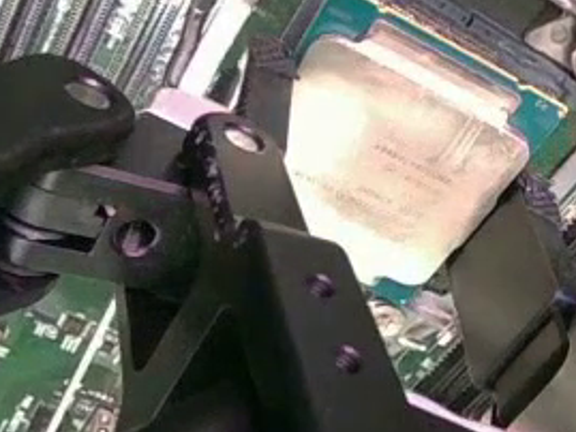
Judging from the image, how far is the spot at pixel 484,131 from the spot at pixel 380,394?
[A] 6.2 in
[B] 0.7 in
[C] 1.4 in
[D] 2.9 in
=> [D] 2.9 in
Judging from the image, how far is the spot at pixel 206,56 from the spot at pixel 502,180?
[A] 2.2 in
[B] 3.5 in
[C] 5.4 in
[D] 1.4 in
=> [A] 2.2 in
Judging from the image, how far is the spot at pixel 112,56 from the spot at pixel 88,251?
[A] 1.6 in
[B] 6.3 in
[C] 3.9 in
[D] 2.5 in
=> [D] 2.5 in
